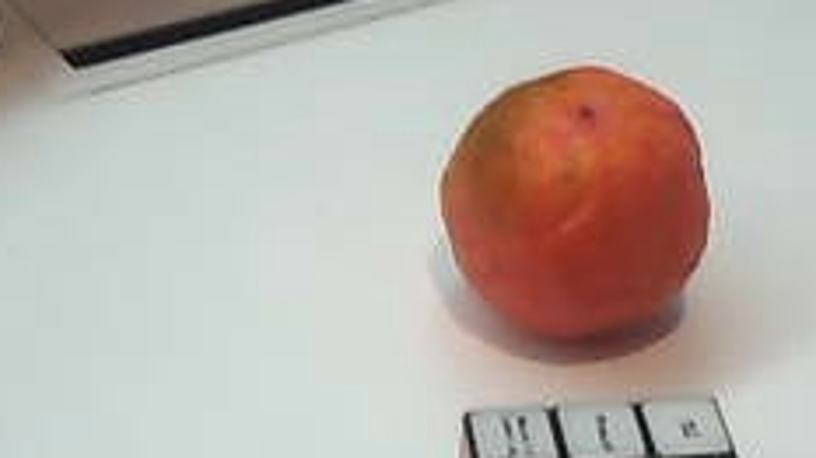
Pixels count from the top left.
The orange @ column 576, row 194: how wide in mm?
About 71 mm
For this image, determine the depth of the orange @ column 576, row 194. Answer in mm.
About 404 mm
